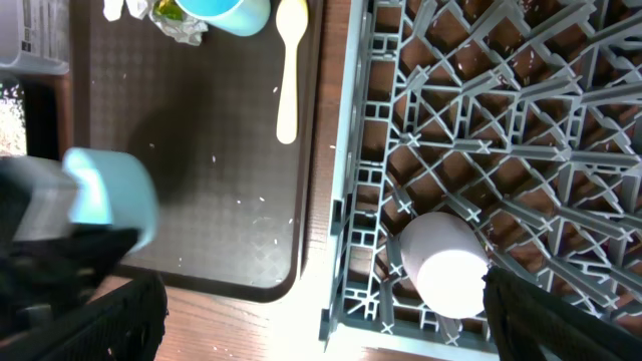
Q1. If someone accidentally deleted half the image and the part of the brown tray seen at 177,100 survived, which half went, right or left?
(A) right
(B) left
A1. A

Q2. Scanning this image right to left, as in Arabic, would you reach the brown tray seen at 177,100 before or after the centre?
(A) before
(B) after
A2. B

